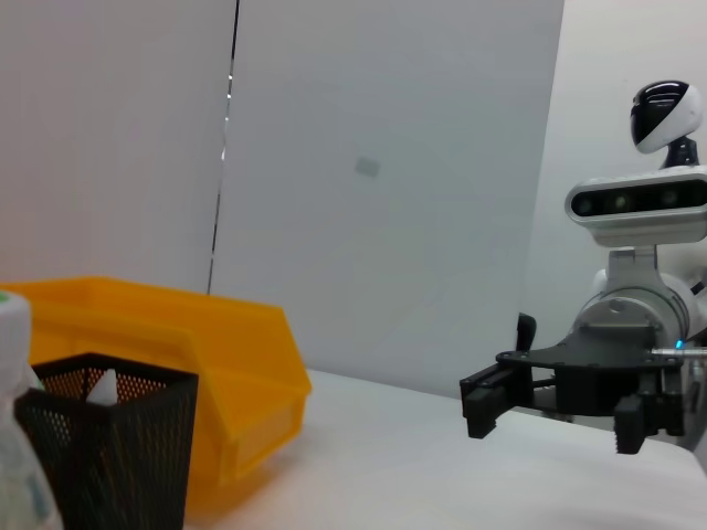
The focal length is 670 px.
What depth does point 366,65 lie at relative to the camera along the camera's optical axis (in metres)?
0.809

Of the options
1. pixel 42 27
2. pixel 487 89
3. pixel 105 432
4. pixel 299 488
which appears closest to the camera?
pixel 105 432

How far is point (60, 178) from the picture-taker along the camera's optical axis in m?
0.621

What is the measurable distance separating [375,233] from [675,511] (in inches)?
17.01

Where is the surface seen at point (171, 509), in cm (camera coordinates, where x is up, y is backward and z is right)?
(-12.3, -34.4, -8.8)

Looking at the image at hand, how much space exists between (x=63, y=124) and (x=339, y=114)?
0.327 m

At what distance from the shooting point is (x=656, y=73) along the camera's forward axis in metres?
2.299

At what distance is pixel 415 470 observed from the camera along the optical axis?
1.795 ft

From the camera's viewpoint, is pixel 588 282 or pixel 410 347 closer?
pixel 410 347

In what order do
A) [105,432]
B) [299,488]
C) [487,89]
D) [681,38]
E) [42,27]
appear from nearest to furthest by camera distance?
1. [105,432]
2. [299,488]
3. [42,27]
4. [487,89]
5. [681,38]

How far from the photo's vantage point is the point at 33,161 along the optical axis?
590 millimetres

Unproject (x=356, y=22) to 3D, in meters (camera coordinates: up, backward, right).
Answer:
(0.293, -0.808, 0.012)

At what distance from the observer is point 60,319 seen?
43.2 cm

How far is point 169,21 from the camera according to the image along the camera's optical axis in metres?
0.734

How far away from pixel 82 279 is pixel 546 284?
213.0 centimetres

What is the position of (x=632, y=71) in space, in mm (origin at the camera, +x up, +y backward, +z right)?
(672, -2319, 977)

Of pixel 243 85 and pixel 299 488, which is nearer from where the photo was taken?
pixel 299 488

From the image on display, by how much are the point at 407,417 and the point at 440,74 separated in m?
0.395

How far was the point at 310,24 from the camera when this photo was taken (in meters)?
0.822

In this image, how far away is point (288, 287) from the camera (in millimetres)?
852

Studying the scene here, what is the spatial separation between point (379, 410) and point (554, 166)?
1.936m

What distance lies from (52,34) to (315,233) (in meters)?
0.367

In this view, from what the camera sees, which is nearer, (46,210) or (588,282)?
(46,210)
